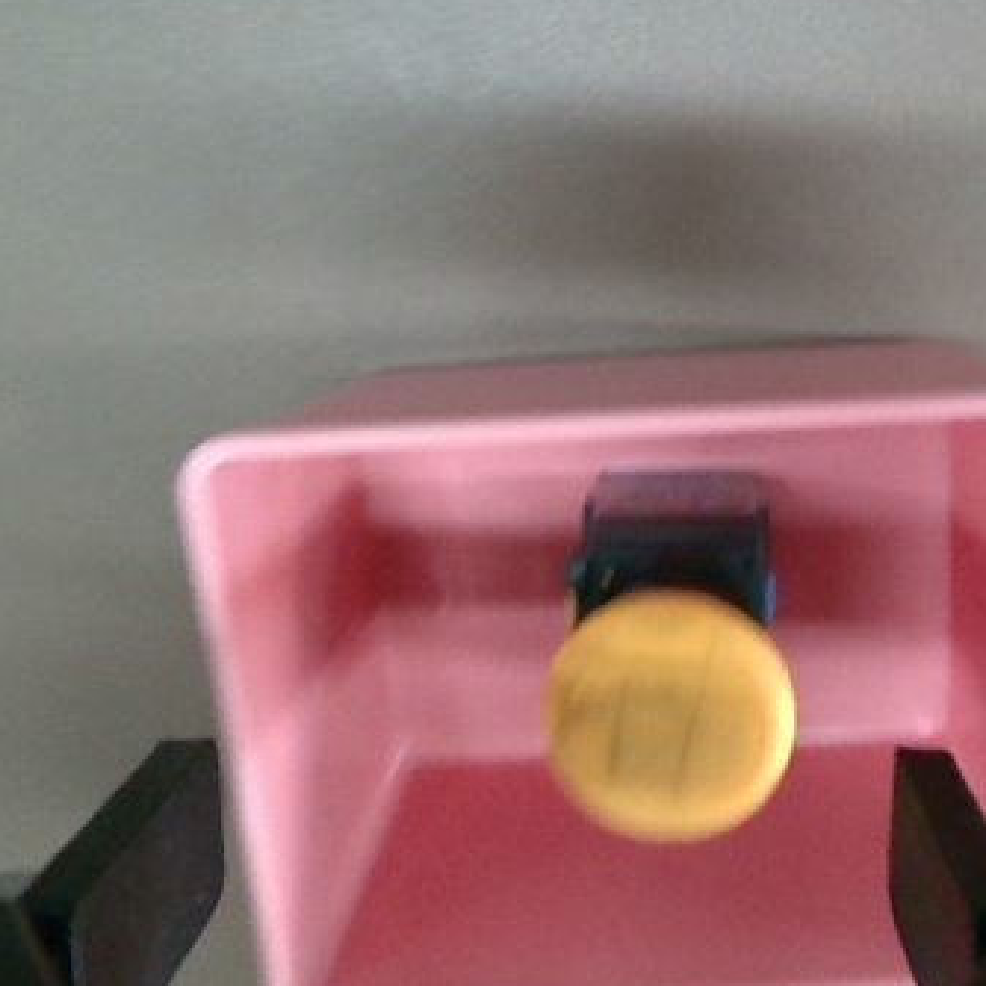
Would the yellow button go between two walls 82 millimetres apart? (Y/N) Y
